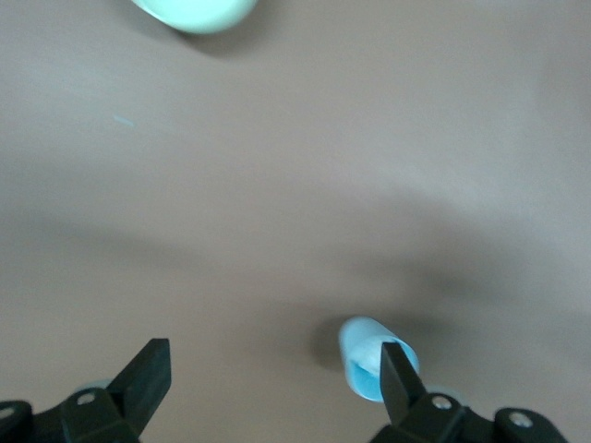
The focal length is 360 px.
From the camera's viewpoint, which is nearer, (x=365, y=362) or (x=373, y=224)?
(x=365, y=362)

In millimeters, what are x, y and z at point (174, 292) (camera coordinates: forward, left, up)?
(437, 151, -82)

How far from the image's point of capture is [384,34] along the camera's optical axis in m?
0.419

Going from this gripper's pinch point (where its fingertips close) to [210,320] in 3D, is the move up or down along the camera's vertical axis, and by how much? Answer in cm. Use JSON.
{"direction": "down", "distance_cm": 5.7}

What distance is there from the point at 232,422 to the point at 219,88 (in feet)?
1.384

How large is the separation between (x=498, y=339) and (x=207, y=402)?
15.90 inches

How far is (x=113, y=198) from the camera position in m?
0.414

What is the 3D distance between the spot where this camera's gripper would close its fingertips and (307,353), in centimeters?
32.1

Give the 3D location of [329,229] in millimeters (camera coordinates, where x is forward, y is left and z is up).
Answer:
(446, -38, -5)

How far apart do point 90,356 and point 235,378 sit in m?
0.180

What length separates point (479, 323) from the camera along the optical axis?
48.7 cm

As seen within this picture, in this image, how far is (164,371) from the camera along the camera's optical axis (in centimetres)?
14.6

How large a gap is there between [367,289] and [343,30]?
315mm

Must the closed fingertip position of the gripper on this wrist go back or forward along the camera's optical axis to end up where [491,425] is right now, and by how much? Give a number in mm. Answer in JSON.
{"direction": "back", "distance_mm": 64}

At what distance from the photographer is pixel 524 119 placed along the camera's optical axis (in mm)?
452

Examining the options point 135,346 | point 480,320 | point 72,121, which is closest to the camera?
point 72,121

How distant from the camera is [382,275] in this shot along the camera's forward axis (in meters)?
0.462

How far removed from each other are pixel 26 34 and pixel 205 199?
0.833ft

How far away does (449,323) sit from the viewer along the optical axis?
1.580ft

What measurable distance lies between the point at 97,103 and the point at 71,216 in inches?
5.20

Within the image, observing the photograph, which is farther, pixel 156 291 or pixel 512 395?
pixel 512 395

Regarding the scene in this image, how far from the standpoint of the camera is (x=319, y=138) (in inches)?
16.89

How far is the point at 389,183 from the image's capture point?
1.463ft

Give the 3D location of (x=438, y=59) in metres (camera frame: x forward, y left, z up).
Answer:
(0.430, -0.169, 0.201)

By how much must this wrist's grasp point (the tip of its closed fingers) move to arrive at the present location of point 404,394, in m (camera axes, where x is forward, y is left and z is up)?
(-0.049, -0.045, 0.007)

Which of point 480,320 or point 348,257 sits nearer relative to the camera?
point 348,257

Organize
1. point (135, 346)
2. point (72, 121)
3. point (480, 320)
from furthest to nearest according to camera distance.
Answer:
point (480, 320), point (135, 346), point (72, 121)
